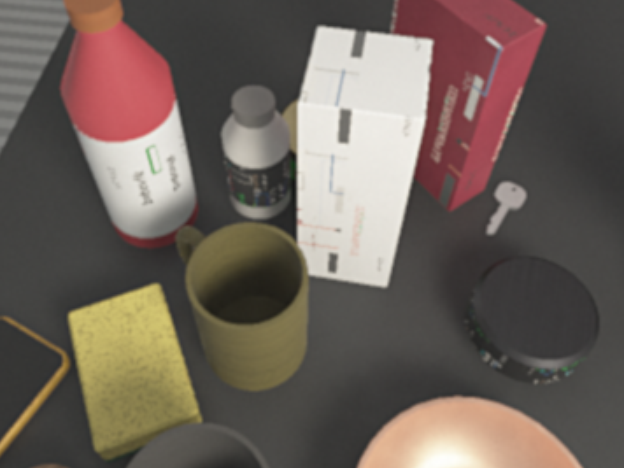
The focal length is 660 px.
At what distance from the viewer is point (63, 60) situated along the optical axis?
24.90 inches

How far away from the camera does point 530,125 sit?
1.956ft

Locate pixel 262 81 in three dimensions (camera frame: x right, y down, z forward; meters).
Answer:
(-0.048, -0.146, 0.621)

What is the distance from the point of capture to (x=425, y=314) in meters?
0.492

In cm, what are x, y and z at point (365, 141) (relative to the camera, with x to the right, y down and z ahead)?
(3.0, -5.3, 37.0)

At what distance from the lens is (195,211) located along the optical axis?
528 mm

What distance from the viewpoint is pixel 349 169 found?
1.288ft

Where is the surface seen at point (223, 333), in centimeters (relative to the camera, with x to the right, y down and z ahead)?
(-5.2, 5.7, 38.7)

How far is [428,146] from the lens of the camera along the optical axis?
0.517 meters

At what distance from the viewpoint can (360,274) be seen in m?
0.494

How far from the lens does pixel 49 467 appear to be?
401 millimetres

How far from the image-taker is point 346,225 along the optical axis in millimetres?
443
